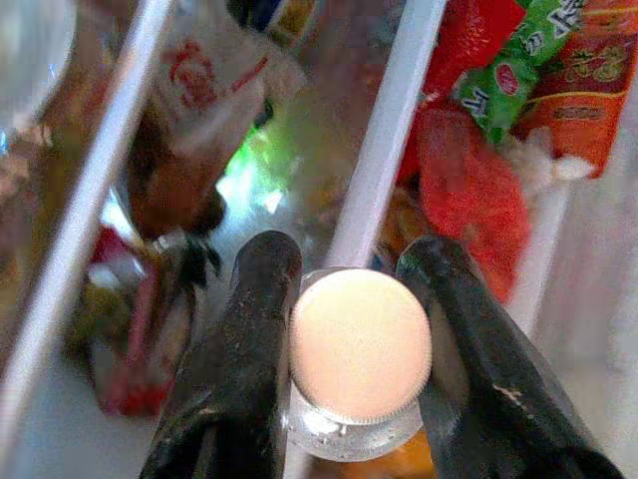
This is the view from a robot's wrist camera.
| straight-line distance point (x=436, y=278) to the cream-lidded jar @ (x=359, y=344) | 2 centimeters |
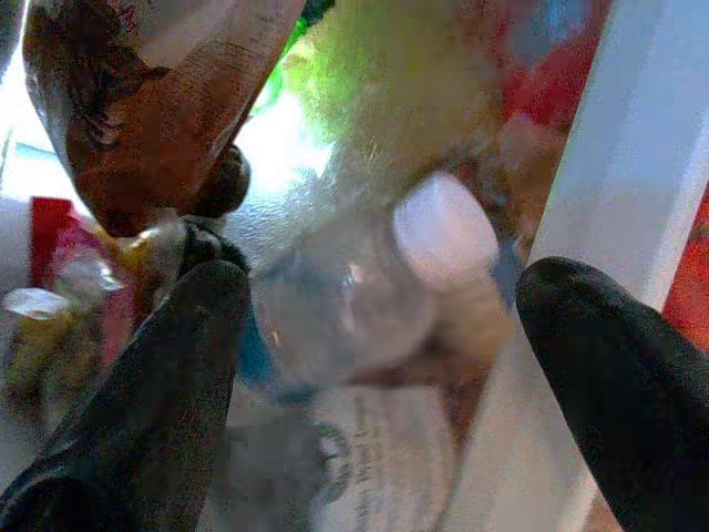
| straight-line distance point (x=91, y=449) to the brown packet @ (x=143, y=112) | 26 centimeters |
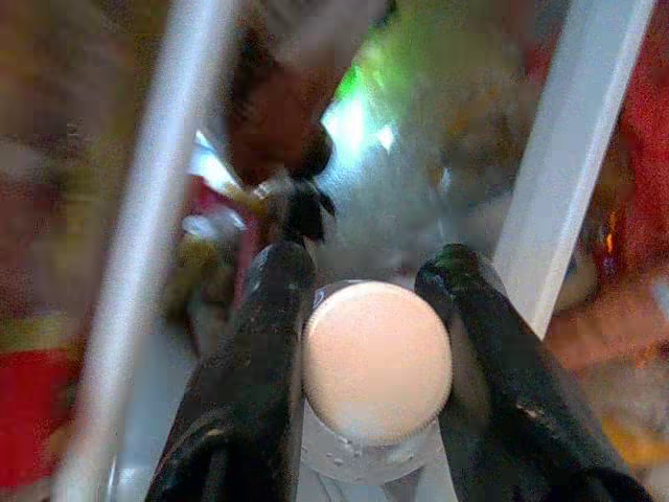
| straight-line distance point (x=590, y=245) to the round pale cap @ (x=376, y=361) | 32 centimeters |
